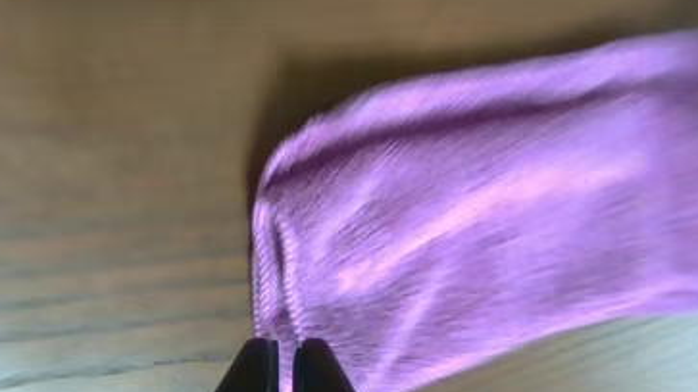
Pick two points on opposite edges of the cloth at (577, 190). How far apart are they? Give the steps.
Real span ≈ 11.5 cm
Opposite edges: (552, 58), (603, 320)
Span in the image = √((603 - 552)² + (320 - 58)²) = 267 px
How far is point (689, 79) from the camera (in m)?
0.268
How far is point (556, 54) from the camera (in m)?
0.259
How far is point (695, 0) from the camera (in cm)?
28.5
